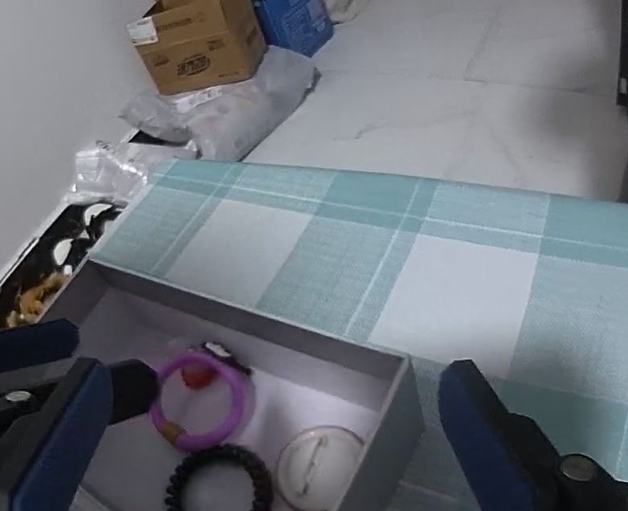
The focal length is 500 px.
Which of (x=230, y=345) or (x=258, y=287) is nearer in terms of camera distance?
(x=230, y=345)

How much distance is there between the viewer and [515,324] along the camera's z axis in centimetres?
22.4

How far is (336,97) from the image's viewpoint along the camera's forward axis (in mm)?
1180

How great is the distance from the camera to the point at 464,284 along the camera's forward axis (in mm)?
248

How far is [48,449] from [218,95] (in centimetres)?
110.6

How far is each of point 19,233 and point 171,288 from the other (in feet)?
3.248

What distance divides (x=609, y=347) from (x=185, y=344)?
220mm

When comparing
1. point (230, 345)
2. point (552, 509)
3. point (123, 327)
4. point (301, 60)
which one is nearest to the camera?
point (552, 509)

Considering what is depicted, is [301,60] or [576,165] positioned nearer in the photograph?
[576,165]

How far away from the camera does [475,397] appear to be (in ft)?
0.316

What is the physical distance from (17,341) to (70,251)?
90.0cm

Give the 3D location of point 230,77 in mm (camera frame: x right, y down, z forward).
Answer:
(-192, -416, 1096)

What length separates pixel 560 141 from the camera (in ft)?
2.883

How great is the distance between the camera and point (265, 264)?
0.977 ft

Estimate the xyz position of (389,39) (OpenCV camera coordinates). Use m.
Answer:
(0.222, -0.611, 1.310)

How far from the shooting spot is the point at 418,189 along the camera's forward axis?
11.90 inches

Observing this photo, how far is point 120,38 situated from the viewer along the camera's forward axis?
1.094 m

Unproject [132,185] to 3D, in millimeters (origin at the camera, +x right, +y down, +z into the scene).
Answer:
(-405, -155, 1045)

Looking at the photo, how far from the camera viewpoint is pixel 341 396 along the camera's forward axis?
220 mm

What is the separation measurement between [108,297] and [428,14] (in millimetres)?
1406

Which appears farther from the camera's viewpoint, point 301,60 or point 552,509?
point 301,60

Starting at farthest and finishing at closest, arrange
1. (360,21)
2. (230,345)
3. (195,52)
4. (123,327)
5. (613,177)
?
1. (360,21)
2. (195,52)
3. (613,177)
4. (123,327)
5. (230,345)

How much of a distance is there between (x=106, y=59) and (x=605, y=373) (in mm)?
1218
